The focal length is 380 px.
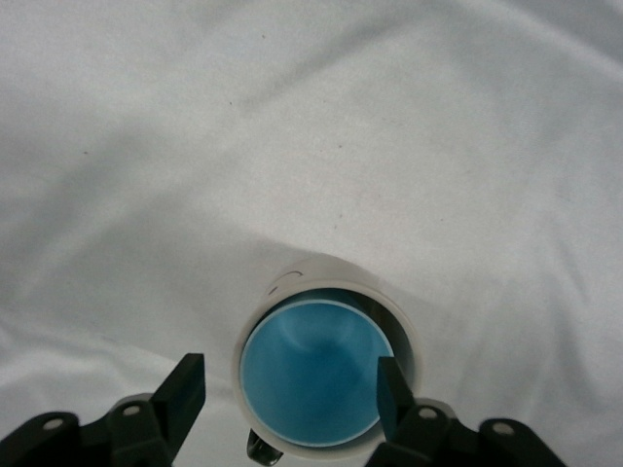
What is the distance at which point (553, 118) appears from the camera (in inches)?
9.74

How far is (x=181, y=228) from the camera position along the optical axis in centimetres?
25.4

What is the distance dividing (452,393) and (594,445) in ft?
0.374

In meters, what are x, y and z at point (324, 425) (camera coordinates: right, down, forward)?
(0.005, 0.096, 0.192)

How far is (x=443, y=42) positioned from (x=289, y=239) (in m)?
0.162

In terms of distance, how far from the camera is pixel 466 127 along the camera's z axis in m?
0.248

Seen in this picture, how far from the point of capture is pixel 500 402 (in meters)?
0.272

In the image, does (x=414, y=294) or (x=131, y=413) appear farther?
(x=414, y=294)

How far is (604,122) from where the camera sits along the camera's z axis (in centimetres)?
24.8

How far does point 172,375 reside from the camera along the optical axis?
5.26 inches

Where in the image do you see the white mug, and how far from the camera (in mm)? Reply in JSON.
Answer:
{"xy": [303, 274], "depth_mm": 224}

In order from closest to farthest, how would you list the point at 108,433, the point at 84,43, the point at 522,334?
the point at 108,433 < the point at 84,43 < the point at 522,334

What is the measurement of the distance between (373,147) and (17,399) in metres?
0.306

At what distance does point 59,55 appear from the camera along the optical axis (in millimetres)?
239

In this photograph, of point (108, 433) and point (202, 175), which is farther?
point (202, 175)

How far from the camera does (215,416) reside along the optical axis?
0.890 ft

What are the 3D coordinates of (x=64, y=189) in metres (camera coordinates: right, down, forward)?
(-0.167, -0.032, 0.249)

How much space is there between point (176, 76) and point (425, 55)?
6.34 inches
